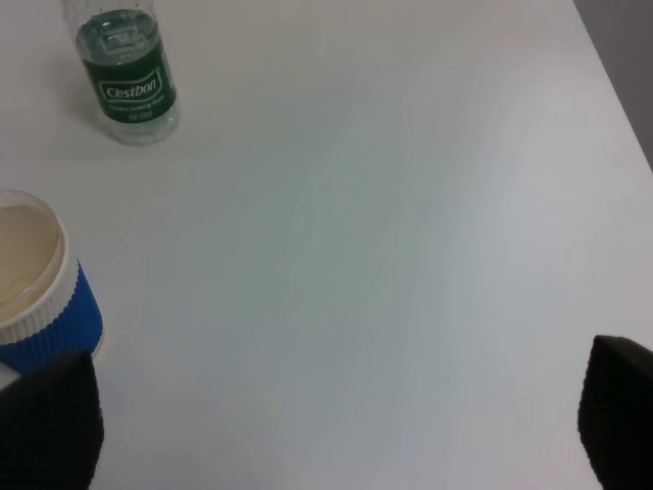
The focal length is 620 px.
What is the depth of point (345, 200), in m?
0.433
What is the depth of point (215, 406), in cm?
33.5
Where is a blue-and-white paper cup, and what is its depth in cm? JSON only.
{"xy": [51, 316], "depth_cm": 29.9}
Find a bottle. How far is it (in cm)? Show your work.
Position in the image: (116, 36)
Edge pixels: (89, 76), (165, 56)
Apparent size = sqrt((165 - 89)^2 + (76 - 56)^2) = 79 px
Real size: about 5.2 cm
Distance from the camera = focal length * real size / apparent size = 620 * 5.2 / 79 = 40.8 cm
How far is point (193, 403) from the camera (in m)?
0.335
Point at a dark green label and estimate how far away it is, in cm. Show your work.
Position in the image: (135, 91)
Edge pixels: (98, 95), (170, 74)
Apparent size = sqrt((170 - 98)^2 + (95 - 74)^2) = 75 px
Real size: about 5.0 cm
Distance from the camera = focal length * real size / apparent size = 620 * 5.0 / 75 = 41.3 cm
